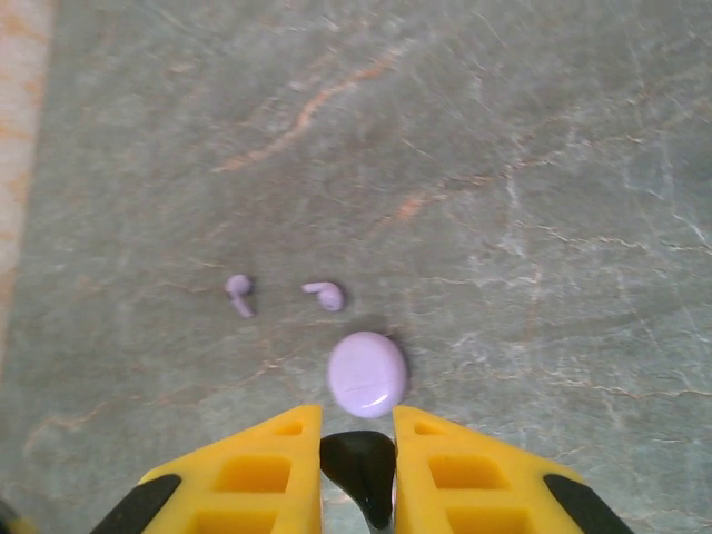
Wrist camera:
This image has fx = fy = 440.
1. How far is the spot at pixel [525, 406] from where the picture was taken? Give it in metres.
Around 0.221 metres.
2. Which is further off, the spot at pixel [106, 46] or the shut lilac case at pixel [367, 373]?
The spot at pixel [106, 46].
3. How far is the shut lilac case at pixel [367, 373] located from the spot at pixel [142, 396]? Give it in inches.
Around 9.8 inches.
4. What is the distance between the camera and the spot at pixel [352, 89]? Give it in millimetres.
Around 297 millimetres.
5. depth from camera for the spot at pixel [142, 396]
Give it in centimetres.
Around 38.7 centimetres.
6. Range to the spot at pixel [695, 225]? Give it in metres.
Around 0.191 metres.
